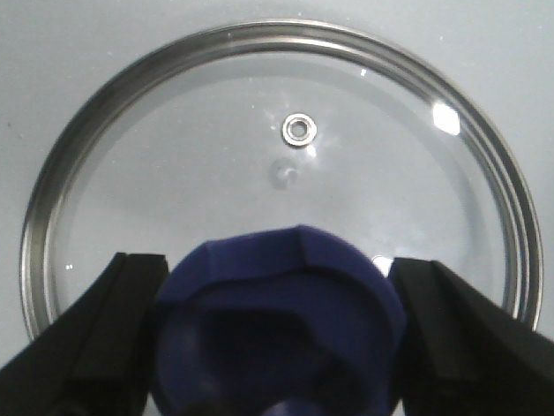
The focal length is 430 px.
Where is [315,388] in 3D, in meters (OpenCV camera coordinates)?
(0.007, 0.035, 0.086)

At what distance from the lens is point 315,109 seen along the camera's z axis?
152 mm

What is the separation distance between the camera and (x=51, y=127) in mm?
151

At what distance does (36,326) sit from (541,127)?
193mm

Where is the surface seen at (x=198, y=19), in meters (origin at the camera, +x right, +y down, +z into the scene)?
(-0.027, -0.064, 0.145)

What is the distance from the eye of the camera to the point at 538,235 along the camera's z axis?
15.5 centimetres

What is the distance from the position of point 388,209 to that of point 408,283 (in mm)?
66

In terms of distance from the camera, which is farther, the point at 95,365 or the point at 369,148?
the point at 369,148

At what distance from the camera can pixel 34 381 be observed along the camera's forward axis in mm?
70

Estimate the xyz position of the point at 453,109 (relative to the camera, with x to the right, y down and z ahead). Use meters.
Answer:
(0.061, -0.034, 0.148)

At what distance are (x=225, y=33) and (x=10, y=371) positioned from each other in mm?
114

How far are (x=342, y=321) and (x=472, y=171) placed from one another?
0.331 ft

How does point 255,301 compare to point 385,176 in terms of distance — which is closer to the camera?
point 255,301

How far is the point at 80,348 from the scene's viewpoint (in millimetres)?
77

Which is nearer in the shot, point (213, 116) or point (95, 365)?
point (95, 365)

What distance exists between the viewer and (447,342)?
8.4cm

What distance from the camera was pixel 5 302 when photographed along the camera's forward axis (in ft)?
0.530

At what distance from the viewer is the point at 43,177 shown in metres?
0.149

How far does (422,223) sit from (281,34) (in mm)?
85

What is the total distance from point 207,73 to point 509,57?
0.350 ft

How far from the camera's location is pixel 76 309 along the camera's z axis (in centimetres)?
8.5
